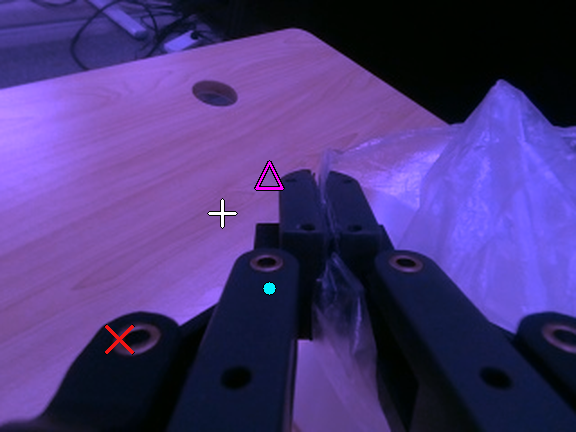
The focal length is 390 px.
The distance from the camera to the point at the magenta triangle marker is 0.361 meters.
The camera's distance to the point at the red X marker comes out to 0.060 meters.
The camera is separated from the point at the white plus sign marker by 0.316 meters.
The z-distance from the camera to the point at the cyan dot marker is 0.070 meters.
